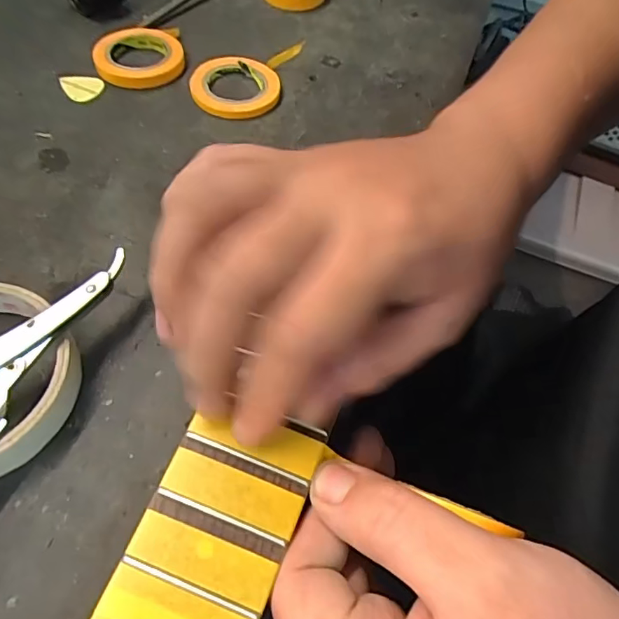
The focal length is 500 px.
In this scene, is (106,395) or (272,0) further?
(272,0)

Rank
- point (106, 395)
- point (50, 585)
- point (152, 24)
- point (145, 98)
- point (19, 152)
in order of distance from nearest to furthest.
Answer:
point (50, 585) < point (106, 395) < point (19, 152) < point (145, 98) < point (152, 24)

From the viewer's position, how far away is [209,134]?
0.317 m

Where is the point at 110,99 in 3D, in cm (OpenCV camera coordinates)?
(-12.9, -13.7, 32.7)

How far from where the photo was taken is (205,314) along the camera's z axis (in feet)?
0.498

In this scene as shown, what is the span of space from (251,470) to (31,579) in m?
0.088

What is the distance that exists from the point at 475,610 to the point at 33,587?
0.151 meters

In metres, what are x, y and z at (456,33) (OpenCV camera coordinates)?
(0.118, -0.222, 0.404)

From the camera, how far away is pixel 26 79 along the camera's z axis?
0.331 metres

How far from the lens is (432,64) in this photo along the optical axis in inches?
14.74

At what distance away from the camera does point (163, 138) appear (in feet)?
1.014

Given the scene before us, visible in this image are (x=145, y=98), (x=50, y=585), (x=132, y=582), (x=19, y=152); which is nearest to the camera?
(x=132, y=582)

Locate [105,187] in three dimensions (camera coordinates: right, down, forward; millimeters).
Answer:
(-116, -70, 286)

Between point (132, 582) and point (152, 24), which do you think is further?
point (152, 24)

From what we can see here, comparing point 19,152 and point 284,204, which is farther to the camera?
point 19,152

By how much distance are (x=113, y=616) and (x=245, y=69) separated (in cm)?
32.6

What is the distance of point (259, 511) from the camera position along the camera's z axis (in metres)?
0.175

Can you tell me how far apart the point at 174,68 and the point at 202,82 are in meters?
0.024

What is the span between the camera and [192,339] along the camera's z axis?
0.157m

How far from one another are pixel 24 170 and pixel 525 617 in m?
0.315

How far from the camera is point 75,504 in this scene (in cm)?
19.6

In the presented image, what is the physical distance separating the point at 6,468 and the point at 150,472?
5.6 cm

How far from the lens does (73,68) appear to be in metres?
0.339
